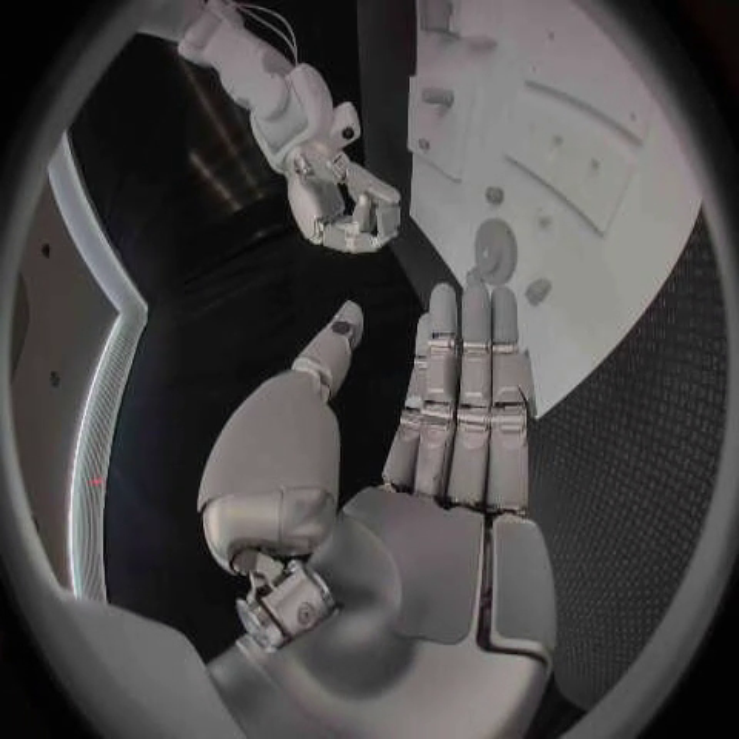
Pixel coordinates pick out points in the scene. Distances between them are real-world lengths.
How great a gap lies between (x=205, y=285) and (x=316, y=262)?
31.08 inches

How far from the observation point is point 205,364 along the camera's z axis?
81.2 centimetres

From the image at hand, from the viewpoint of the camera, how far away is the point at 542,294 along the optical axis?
0.464 ft

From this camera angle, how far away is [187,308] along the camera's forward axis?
0.996 meters

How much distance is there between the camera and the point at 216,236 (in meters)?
1.000

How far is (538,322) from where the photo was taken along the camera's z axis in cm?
16.6

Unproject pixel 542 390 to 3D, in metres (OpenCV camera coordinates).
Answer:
(0.178, 0.017, 0.176)

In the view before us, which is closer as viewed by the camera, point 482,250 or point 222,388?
point 482,250

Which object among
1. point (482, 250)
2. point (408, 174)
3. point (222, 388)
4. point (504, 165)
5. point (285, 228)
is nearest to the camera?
point (504, 165)

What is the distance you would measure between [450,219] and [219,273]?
1.451 metres

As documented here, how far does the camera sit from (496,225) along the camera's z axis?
17.6 cm

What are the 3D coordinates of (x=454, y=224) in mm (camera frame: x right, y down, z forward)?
(114, -162, 252)

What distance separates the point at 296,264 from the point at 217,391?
0.673 meters

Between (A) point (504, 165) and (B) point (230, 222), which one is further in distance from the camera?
(B) point (230, 222)

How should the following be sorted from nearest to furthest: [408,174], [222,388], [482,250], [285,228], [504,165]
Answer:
[504,165], [482,250], [408,174], [222,388], [285,228]

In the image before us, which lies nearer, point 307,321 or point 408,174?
point 408,174

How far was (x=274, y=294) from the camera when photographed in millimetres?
969

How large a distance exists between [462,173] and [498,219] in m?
0.073

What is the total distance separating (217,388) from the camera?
2.469 ft

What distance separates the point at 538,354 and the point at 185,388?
1209mm

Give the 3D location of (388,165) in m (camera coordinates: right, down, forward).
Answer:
(0.038, -0.387, 0.406)

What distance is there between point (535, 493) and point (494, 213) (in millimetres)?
280

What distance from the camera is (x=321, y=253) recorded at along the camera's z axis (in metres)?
1.081
